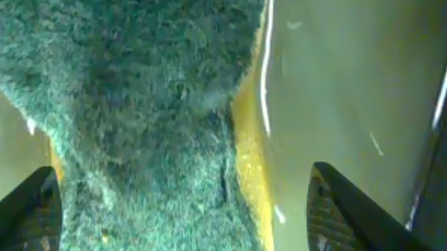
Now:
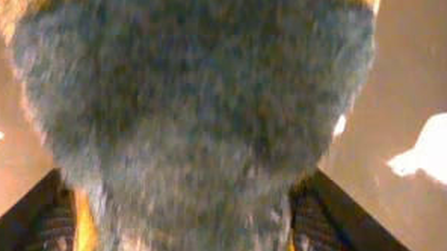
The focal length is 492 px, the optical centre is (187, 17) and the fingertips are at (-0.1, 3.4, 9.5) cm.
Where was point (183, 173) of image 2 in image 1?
[122, 99]
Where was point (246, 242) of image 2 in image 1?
[190, 160]
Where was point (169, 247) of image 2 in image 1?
[120, 168]
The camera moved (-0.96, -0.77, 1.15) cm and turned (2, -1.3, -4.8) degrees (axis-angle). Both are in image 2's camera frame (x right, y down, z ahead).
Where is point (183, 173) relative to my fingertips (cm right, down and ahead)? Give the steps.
In image 1: (122, 99)
Lens distortion: small
Without the rotation = (122, 99) rotated by (-2, 1.3, 4.8) degrees = (126, 111)
Disparity in y = 111 - 173 = -62 px
Pixels from centre = 111 - 17 = 94 px
Depth = (focal length * move down - pixels from centre * move ahead) / disparity = (492 * (-0.77) - 94 * 1.15) / (-62) = (-378.84 - 108.1) / (-62) = -486.94 / (-62) = 7.9 cm
Right of the camera = (x - centre x) * depth / focal length = (183 - 187) * 7.9 / 492 = -0.1 cm
Down from the camera = (y - centre y) * depth / focal length = (173 - 17) * 7.9 / 492 = 2.5 cm
From the fingertips = (right, down, depth) - fingertips = (-0.1, 2.5, 7.9) - (-0.1, 3.4, 9.5) = (0.0, -0.9, -1.6) cm
Is that point where the fingertips would close? maybe
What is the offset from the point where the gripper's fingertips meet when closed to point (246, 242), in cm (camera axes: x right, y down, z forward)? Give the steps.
In image 1: (190, 160)
Lens distortion: small
Without the rotation = (190, 160) rotated by (-2, 1.3, 4.8) degrees = (188, 179)
Disparity in y = 179 - 242 = -63 px
Pixels from centre = 179 - 17 = 162 px
Depth = (focal length * move down - pixels from centre * move ahead) / disparity = (492 * (-0.77) - 162 * 1.15) / (-63) = (-378.84 - 186.3) / (-63) = -565.14 / (-63) = 9.0 cm
Right of the camera = (x - centre x) * depth / focal length = (246 - 187) * 9.0 / 492 = 1.1 cm
Down from the camera = (y - centre y) * depth / focal length = (242 - 17) * 9.0 / 492 = 4.1 cm
From the fingertips = (right, down, depth) - fingertips = (1.1, 4.1, 9.0) - (-0.1, 3.4, 9.5) = (1.2, 0.7, -0.5) cm
Is that point where the fingertips would close? yes
